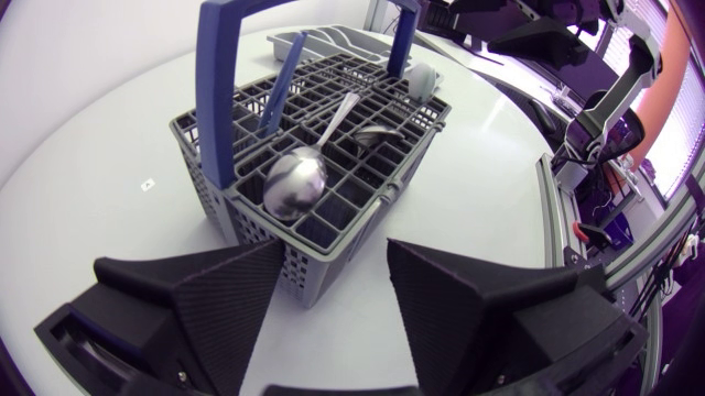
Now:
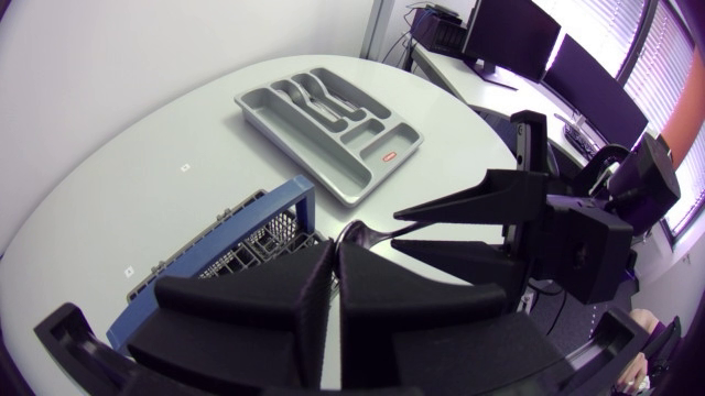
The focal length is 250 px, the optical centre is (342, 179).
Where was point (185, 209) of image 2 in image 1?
hidden
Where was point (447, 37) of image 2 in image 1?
[437, 18]
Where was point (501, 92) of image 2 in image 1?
[491, 64]
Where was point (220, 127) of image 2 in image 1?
[251, 63]
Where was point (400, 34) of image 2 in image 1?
[394, 16]
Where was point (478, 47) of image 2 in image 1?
[467, 24]
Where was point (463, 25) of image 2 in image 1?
[450, 7]
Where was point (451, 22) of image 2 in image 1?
[439, 4]
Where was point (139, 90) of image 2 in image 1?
[160, 35]
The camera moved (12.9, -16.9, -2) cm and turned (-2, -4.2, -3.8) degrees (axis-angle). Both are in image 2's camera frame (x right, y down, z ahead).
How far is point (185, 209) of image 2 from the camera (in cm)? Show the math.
Same point in image 1: hidden, so can't triangulate
Depth by eye ≈ 37.3 cm
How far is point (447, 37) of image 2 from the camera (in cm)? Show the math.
Same point in image 1: (437, 18)
Lens distortion: too large to triangulate
Depth by eye ≈ 106.8 cm
